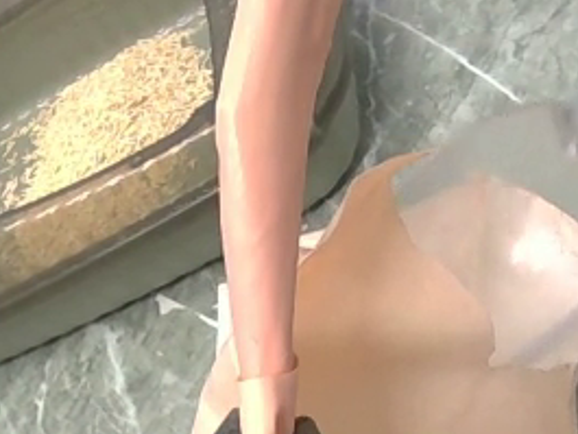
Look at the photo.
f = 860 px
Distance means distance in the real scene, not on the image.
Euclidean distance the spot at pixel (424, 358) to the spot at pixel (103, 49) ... 51.3cm
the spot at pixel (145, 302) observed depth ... 49.5cm
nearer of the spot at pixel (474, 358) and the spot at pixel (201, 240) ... the spot at pixel (474, 358)
